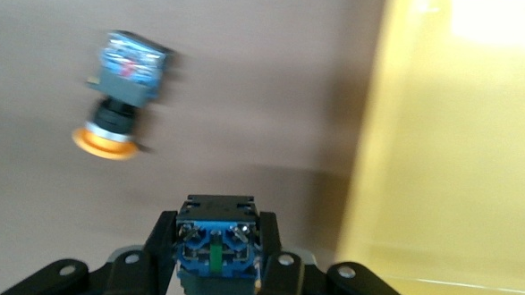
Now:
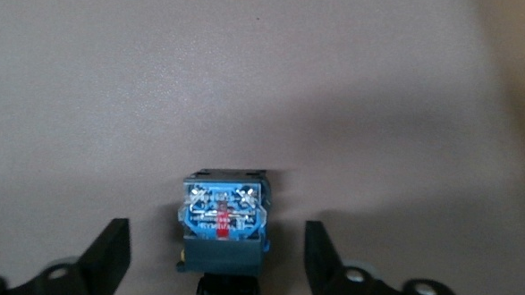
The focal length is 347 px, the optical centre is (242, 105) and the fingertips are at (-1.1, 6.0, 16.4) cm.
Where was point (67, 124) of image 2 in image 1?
out of view
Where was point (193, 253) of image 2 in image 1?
[101, 79]
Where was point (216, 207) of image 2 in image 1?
[128, 57]
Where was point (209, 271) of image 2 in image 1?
[109, 94]
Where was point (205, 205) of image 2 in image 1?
[120, 52]
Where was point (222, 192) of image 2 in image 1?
[136, 49]
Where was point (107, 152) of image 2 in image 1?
out of view
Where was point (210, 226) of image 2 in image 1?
[119, 66]
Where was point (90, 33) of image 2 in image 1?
out of view
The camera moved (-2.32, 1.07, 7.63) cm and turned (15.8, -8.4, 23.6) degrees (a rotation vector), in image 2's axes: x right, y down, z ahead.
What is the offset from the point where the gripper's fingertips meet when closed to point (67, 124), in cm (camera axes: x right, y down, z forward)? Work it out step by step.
Match in image 1: out of view, so can't triangulate
Estimated depth ≈ 18.6 cm
Right of the camera = (x - centre x) · depth / focal length = (67 - 242) · 18.6 / 347 = -9.4 cm
Down from the camera = (y - centre y) · depth / focal length = (124 - 105) · 18.6 / 347 = 1.0 cm
From the fingertips = (right, down, depth) - fingertips = (-9.4, 1.0, 18.6) - (-1.1, 6.0, 16.4) = (-8.3, -5.0, 2.2) cm
Between the fingers? no
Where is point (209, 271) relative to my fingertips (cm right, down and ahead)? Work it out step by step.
Match in image 1: (109, 94)
Lens distortion: small
With the camera's turn undone = (109, 94) rotated by (-15.8, 8.4, -23.6) degrees = (185, 232)
Disparity in y = 232 - 271 = -39 px
Pixels from centre = 232 - 105 = 127 px
Depth = (focal length · move down - pixels from centre · move ahead) / disparity = (347 · 1.07 - 127 · 7.63) / (-39) = (371.29 - 969.01) / (-39) = -597.72 / (-39) = 15.3 cm
Right of the camera = (x - centre x) · depth / focal length = (209 - 242) · 15.3 / 347 = -1.5 cm
Down from the camera = (y - centre y) · depth / focal length = (271 - 105) · 15.3 / 347 = 7.3 cm
From the fingertips = (right, down, depth) - fingertips = (-1.5, 7.3, 15.3) - (-1.1, 6.0, 16.4) = (-0.4, 1.3, -1.1) cm
Between the fingers? maybe
